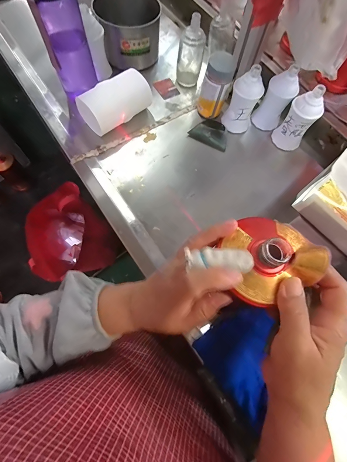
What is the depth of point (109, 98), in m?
0.42
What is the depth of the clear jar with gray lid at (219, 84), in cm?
45.7
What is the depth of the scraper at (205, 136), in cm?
49.1
